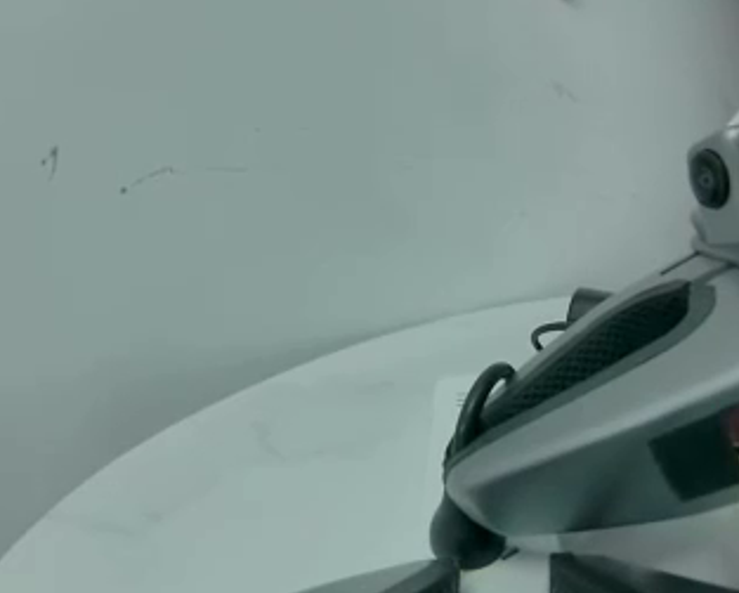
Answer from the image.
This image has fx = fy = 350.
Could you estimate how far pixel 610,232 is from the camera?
approximately 582 millimeters

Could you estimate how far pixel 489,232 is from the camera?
approximately 456 millimeters

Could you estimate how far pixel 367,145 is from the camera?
approximately 367 millimeters

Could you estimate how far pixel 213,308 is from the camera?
approximately 332 millimeters

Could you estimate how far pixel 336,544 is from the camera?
approximately 146 millimeters

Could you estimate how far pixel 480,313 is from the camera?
approximately 458 millimeters

